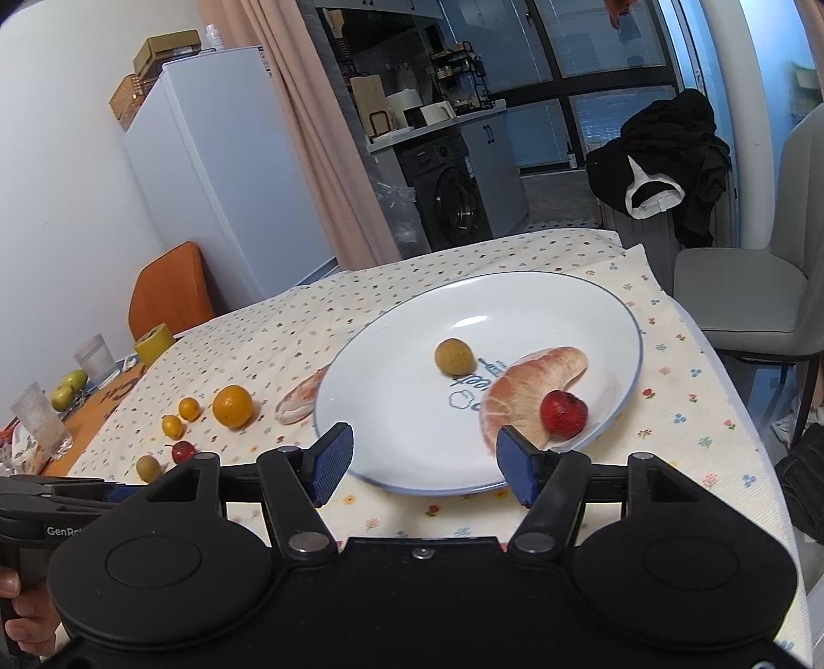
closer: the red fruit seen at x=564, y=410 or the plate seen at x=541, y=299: red fruit
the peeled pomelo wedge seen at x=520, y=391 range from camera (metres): 0.210
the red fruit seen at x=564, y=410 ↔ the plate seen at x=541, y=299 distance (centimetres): 12.4
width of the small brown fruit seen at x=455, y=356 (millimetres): 27
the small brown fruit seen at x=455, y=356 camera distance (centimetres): 26.4
